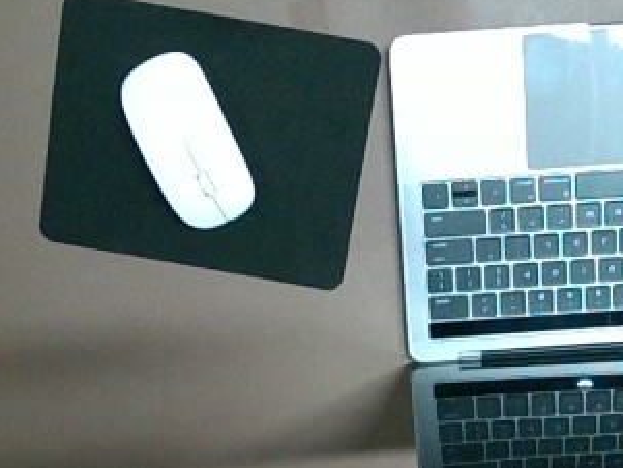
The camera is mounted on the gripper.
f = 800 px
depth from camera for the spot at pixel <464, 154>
51.7 cm
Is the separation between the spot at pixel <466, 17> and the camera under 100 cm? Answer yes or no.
Yes
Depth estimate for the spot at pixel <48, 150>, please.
54.6 cm
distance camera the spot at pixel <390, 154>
52.7 cm
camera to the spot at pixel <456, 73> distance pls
51.4 cm
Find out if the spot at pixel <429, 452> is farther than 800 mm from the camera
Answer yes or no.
No
